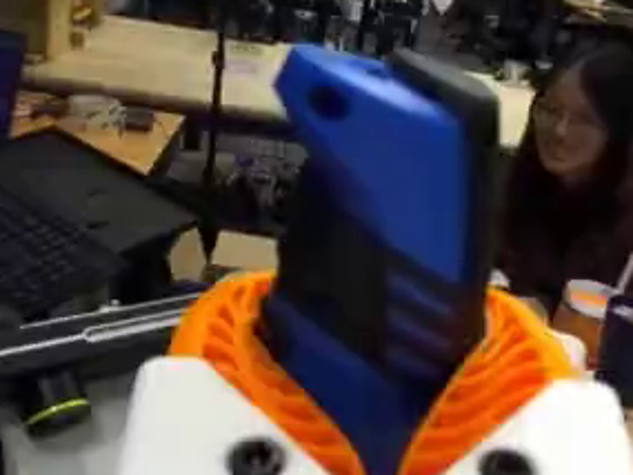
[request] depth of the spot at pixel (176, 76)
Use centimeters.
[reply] Close to 219.5 cm.
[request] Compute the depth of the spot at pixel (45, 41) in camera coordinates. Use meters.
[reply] Somewhere near 2.147 m.
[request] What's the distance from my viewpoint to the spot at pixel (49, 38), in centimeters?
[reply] It's about 215.0 cm away.
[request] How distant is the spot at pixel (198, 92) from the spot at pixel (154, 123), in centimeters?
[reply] It's about 20.6 cm.
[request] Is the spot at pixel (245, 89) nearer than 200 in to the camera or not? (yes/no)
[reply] Yes.
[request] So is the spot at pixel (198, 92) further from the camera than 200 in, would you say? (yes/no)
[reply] No.
